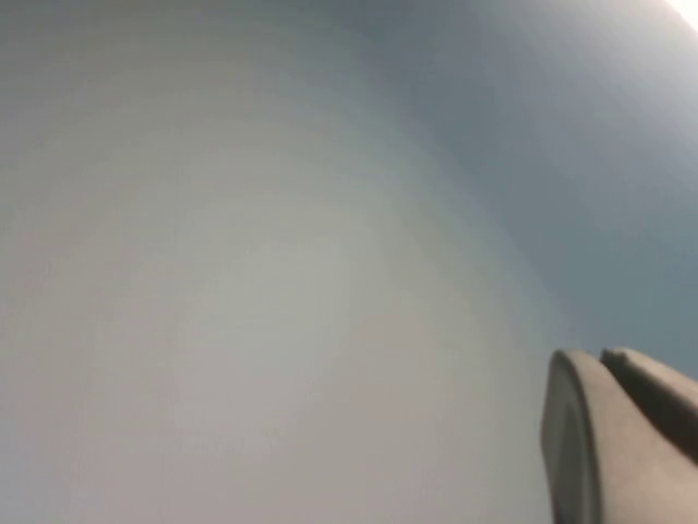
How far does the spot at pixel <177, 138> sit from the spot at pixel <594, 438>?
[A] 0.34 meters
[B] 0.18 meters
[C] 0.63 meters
[A] 0.34 meters
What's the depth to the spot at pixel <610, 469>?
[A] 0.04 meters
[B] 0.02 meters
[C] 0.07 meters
[C] 0.07 meters
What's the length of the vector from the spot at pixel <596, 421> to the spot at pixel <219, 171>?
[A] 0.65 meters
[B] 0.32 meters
[B] 0.32 meters
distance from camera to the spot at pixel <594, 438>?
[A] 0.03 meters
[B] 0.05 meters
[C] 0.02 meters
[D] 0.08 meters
[D] 0.08 meters
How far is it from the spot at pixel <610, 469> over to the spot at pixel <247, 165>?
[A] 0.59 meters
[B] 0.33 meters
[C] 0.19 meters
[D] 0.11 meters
[B] 0.33 meters
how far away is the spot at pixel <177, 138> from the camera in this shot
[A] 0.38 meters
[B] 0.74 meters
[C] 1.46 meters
[A] 0.38 meters
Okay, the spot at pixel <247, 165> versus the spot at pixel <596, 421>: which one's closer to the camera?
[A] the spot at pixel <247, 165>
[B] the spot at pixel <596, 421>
[B] the spot at pixel <596, 421>
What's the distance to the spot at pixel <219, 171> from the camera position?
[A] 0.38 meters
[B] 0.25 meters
[A] 0.38 meters
